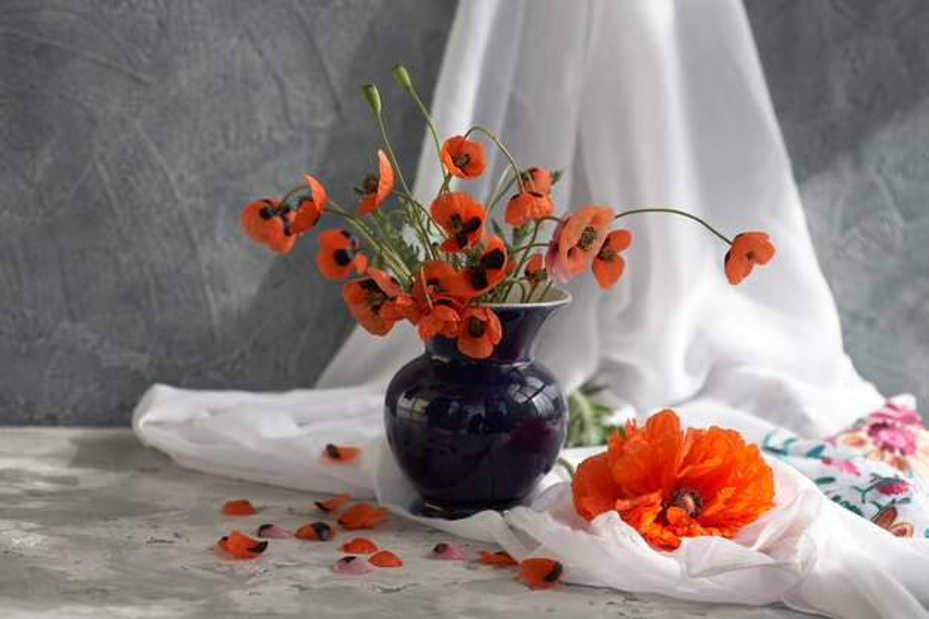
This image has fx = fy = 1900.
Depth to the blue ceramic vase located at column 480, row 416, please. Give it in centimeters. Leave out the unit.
137.6
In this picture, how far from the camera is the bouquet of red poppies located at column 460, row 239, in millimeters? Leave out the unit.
1316
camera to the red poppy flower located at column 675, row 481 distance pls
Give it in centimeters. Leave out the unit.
131.3
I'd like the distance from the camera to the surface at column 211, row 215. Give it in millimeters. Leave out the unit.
1744
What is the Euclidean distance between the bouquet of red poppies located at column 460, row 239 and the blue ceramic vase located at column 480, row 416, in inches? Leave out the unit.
5.5
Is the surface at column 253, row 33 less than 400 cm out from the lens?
yes
